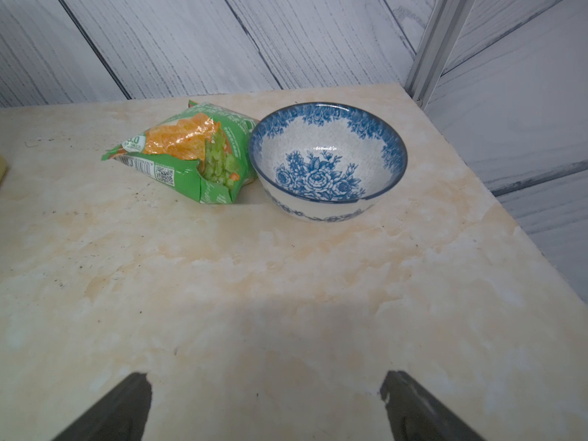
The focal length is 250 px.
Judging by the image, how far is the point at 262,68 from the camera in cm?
35.2

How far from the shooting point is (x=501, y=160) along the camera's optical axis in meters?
0.311

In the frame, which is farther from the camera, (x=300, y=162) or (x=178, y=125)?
(x=300, y=162)

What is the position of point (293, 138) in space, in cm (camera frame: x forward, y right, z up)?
(23.2, -0.3, 6.9)

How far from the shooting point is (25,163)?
238 mm

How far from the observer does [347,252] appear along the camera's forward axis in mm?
202

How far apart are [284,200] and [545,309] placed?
19.4 cm

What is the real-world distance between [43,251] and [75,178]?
83mm

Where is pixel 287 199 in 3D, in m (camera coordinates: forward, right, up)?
(0.175, -0.005, 0.013)

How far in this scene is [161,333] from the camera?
0.496 feet

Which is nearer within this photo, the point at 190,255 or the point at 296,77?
the point at 190,255

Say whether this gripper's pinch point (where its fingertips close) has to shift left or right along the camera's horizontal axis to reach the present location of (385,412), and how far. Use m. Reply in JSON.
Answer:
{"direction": "right", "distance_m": 0.060}

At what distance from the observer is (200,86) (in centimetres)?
35.0

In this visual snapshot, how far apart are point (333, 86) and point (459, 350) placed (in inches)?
12.97

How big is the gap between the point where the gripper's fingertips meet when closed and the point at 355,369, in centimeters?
8.1

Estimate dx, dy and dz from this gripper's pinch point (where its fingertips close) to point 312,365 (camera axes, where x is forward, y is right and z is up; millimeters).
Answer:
(58, 21, -28)

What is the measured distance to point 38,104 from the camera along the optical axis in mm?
321

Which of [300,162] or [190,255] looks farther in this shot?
[300,162]

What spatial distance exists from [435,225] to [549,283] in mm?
81

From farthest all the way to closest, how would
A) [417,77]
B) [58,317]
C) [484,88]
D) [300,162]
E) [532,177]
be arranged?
[417,77] → [484,88] → [532,177] → [300,162] → [58,317]

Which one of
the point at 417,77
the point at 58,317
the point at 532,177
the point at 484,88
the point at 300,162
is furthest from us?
the point at 417,77

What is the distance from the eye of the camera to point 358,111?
0.723 feet

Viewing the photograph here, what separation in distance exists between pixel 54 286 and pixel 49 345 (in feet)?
0.138

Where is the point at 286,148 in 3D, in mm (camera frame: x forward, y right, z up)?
(231, -9, 61)

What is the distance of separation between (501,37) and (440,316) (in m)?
0.306

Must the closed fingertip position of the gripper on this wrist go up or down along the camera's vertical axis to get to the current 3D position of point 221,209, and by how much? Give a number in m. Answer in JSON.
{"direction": "up", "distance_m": 0.064}

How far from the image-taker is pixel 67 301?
0.157 meters
